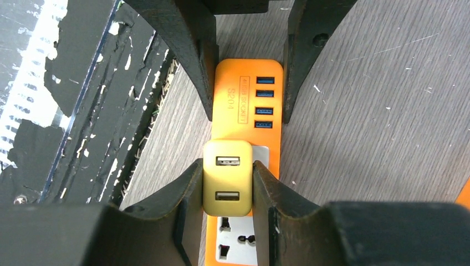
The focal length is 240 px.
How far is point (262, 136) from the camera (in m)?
0.166
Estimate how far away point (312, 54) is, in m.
0.128
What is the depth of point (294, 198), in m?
0.085
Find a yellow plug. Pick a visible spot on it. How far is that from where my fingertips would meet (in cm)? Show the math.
Where the fingertips would meet: pixel (227, 165), depth: about 14.9 cm
Yellow plug: pixel (227, 164), depth: about 12.4 cm
Forward = object depth - fingertip depth = 12.4 - 14.9 = -2.5 cm
Right of the fingertips: about 0.1 cm
Down from the fingertips: about -0.3 cm
Straight-line distance = sqrt(forward^2 + right^2 + down^2) = sqrt((-2.5)^2 + 0.1^2 + (-0.3)^2) = 2.5 cm
